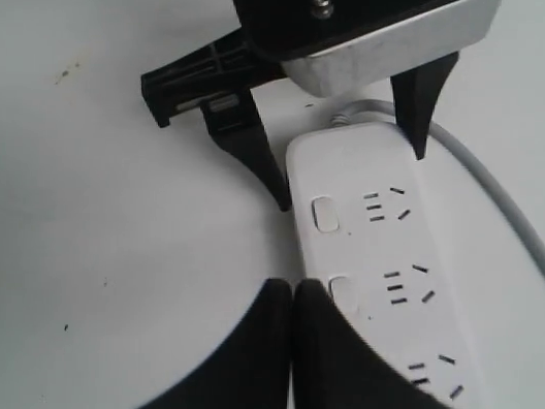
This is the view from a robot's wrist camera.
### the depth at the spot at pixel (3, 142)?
Roughly 32.0 centimeters

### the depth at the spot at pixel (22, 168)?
Roughly 31.2 centimeters

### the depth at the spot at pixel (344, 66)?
Roughly 15.3 centimeters

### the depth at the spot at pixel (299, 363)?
Roughly 9.7 centimeters

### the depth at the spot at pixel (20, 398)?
Roughly 26.4 centimeters

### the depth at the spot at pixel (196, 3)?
Roughly 35.2 centimeters

